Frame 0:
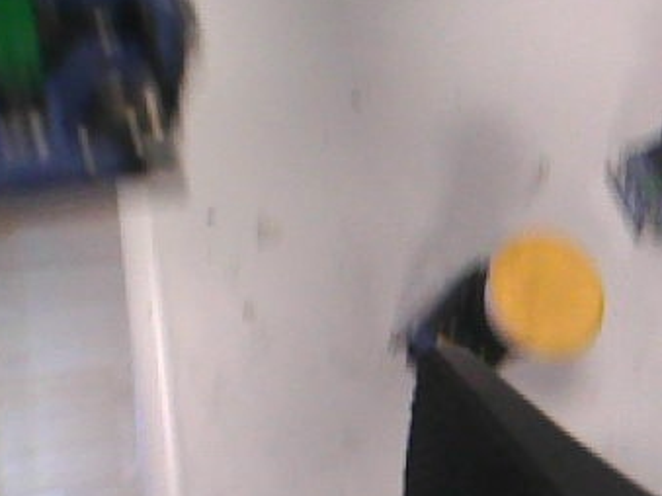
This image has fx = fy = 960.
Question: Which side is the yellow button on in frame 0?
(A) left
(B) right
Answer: B

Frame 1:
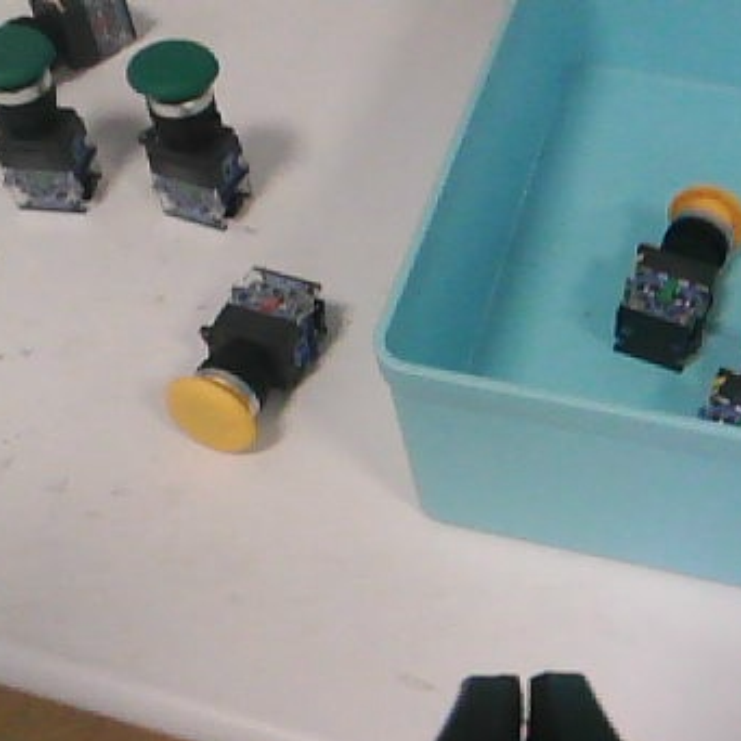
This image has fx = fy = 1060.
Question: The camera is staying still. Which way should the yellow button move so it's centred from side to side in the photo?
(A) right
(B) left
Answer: A

